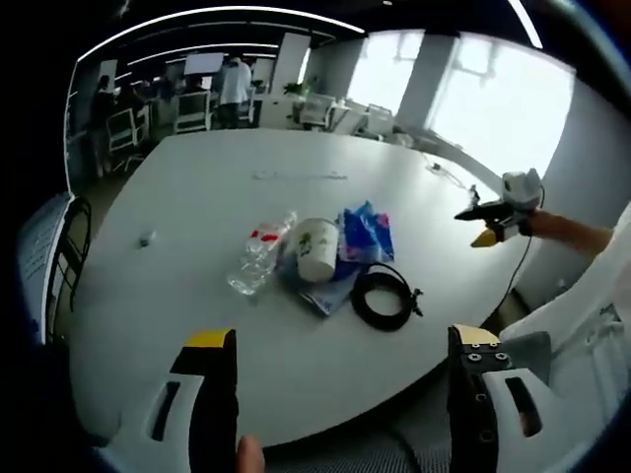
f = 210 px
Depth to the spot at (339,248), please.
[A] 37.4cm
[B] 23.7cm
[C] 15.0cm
[A]
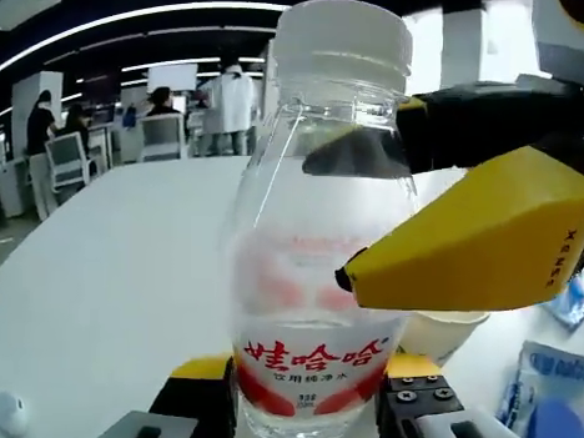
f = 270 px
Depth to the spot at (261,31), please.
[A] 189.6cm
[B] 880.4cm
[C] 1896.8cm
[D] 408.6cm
[D]
